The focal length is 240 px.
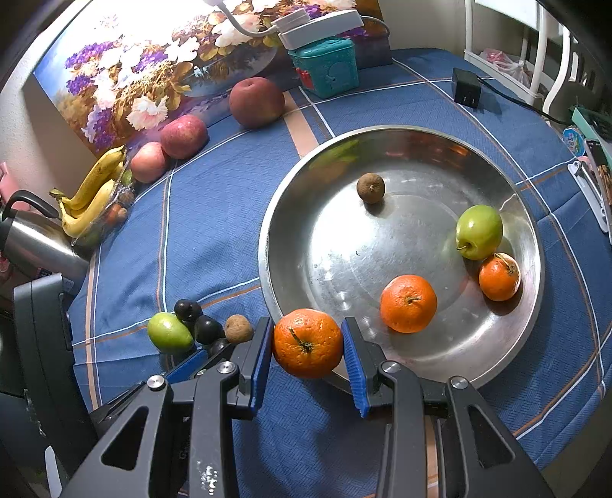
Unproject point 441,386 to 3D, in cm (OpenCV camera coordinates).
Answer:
(5.1, 4.7, 6.9)

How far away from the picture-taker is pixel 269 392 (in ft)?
0.548

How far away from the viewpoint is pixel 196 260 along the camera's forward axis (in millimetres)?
233

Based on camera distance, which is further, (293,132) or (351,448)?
(293,132)

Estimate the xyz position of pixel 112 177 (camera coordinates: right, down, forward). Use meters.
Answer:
(-0.333, -0.149, 0.282)

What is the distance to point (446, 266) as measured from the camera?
0.166 m

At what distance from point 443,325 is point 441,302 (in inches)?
0.70

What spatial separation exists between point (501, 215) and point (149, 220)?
43.0 cm

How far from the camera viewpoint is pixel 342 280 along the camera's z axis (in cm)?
18.6

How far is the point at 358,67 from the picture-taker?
297mm

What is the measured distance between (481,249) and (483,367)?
0.083m

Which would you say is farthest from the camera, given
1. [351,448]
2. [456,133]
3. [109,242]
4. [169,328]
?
[109,242]

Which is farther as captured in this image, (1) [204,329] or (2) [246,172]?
(2) [246,172]

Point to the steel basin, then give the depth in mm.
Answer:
(421, 138), 183 mm

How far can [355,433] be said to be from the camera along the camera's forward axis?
139mm

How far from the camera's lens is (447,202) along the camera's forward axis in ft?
0.600

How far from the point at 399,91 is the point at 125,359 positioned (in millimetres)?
526

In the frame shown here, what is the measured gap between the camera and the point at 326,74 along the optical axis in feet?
0.810
